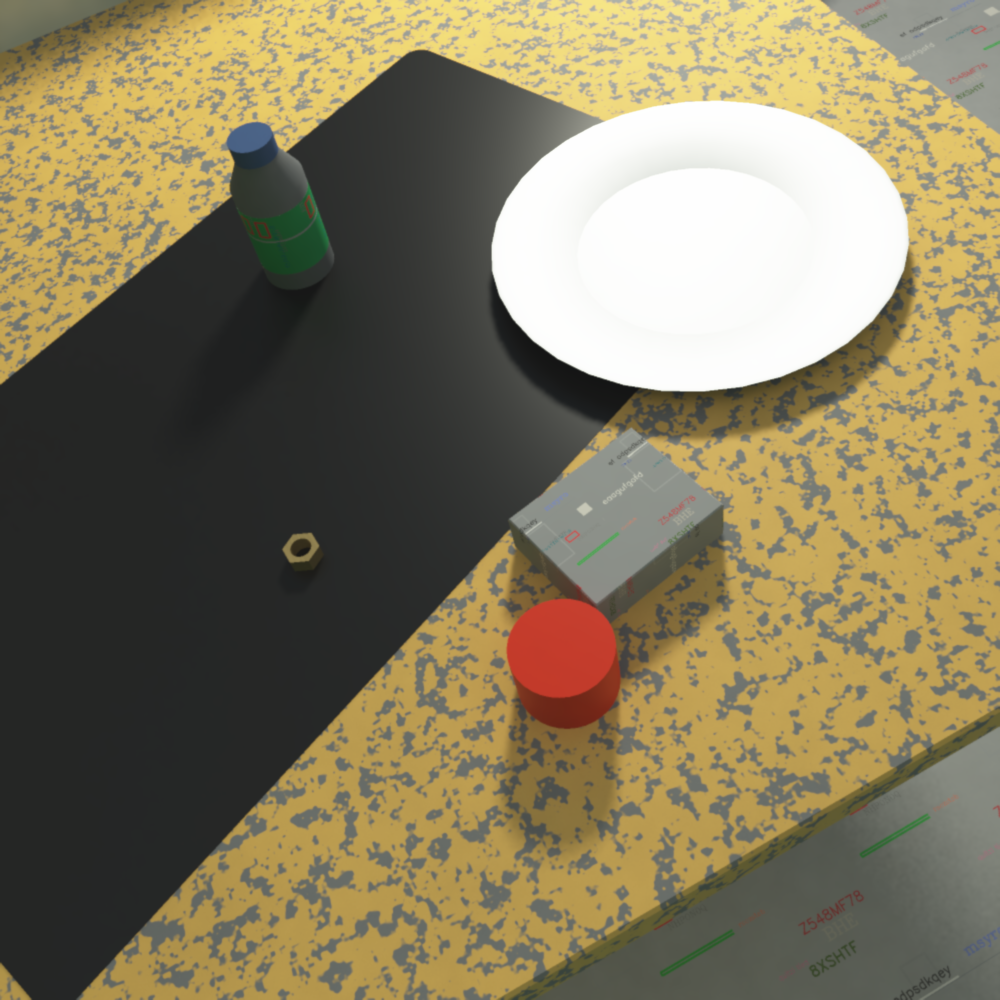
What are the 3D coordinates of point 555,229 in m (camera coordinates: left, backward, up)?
(-0.038, -0.785, 0.186)

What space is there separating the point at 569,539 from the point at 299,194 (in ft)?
1.011

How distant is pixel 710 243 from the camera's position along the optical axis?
30.06 inches

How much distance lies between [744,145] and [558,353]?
0.745 feet

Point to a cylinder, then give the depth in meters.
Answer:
(564, 663), 0.568 meters

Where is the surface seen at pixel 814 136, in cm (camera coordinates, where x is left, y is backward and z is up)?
(-21.7, -79.1, 25.1)

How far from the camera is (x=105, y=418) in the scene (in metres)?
0.761

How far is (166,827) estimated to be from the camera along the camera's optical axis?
1.941 ft

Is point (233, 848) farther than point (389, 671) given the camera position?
No

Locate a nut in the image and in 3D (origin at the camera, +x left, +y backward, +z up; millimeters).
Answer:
(297, 546), at (119, -674, -27)

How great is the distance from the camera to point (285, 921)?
1.823 feet

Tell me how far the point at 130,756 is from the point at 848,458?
1.420ft

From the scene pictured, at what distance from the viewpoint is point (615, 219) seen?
79.0cm

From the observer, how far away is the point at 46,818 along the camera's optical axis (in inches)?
23.80

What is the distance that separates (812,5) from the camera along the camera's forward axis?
0.899 metres

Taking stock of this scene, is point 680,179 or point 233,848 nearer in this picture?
point 233,848

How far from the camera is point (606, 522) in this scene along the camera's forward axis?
2.040ft

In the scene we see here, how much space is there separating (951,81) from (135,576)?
1.614m

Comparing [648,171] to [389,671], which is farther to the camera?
[648,171]
